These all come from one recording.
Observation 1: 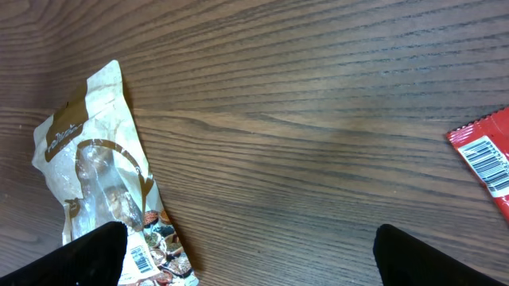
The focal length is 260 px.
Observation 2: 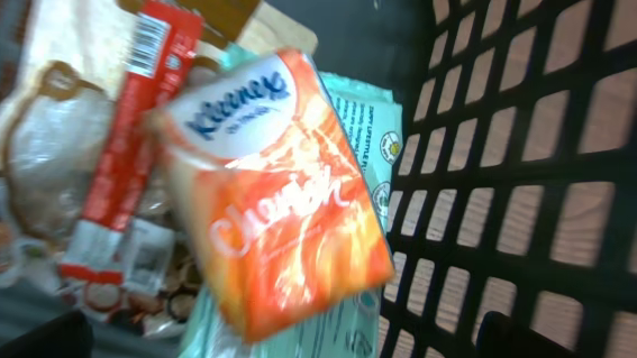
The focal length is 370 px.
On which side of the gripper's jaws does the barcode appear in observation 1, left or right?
Right.

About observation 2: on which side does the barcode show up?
Left.

